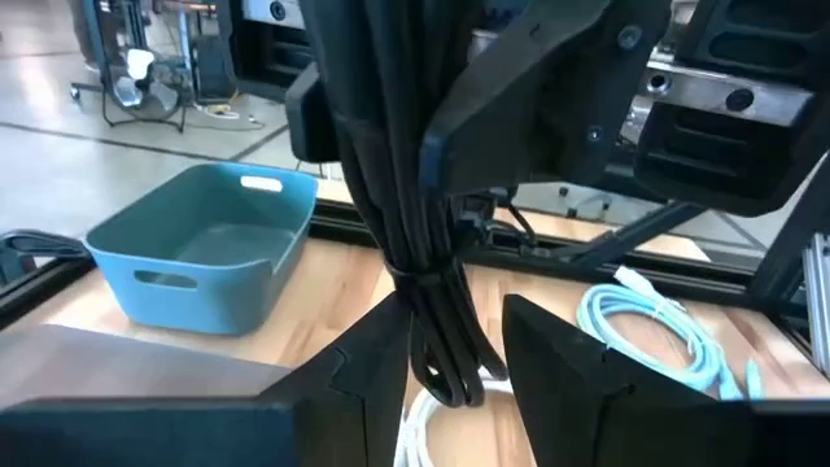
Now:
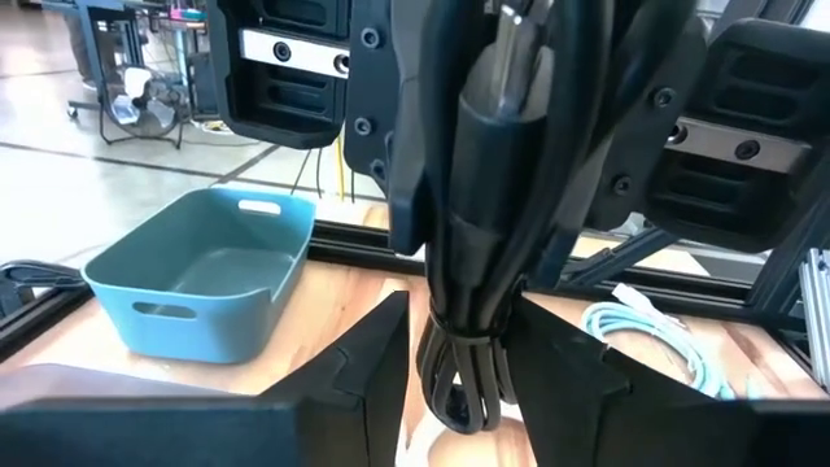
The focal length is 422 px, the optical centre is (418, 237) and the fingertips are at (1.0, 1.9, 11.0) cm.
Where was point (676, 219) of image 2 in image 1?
[670, 180]
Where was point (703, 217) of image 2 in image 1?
[699, 178]
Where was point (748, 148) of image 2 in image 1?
[742, 98]
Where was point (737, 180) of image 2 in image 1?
[735, 139]
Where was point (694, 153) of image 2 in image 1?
[684, 106]
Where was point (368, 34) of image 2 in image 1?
out of view
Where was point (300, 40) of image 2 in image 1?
out of view
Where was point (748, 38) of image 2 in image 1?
out of view
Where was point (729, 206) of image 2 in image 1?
[726, 168]
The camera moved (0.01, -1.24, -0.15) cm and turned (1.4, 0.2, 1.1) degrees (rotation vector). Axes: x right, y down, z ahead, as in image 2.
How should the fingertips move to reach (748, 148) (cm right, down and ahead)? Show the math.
Match in image 1: (742, 98)
Lens distortion: small
With the camera's turn undone = (742, 98) rotated by (-1.4, -0.2, -1.1) degrees = (735, 104)
Parallax in y = 104 − 148 = -44 px
Pixels from centre = 104 − 237 = -133 px
Depth = (focal length × move down − pixels from centre × move ahead) / parallax = (422 × (-1.24) − (-133) × (-0.15)) / (-44) = (-523.28 − 19.95) / (-44) = -543.23 / (-44) = 12.3 cm
Right of the camera ≈ 9.8 cm
Down from the camera ≈ -2.6 cm
From the fingertips = (right, down, depth) − fingertips = (9.8, -2.6, 12.3) − (1.0, 1.9, 11.0) = (8.8, -4.5, 1.3) cm
Between the fingers? no
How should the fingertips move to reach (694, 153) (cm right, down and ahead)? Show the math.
Match in image 1: (684, 106)
Lens distortion: small
With the camera's turn undone = (684, 106) rotated by (-1.4, -0.2, -1.1) degrees = (678, 112)
Parallax in y = 112 − 153 = -41 px
Pixels from centre = 112 − 237 = -125 px
Depth = (focal length × move down − pixels from centre × move ahead) / parallax = (422 × (-1.24) − (-125) × (-0.15)) / (-41) = (-523.28 − 18.75) / (-41) = -542.03 / (-41) = 13.2 cm
Right of the camera = (x − centre x) × depth / focal length = (694 − 418) × 13.2 / 422 = 8.6 cm
Down from the camera = (y − centre y) × depth / focal length = (153 − 237) × 13.2 / 422 = -2.6 cm
From the fingertips = (right, down, depth) − fingertips = (8.6, -2.6, 13.2) − (1.0, 1.9, 11.0) = (7.6, -4.5, 2.2) cm
Between the fingers? no
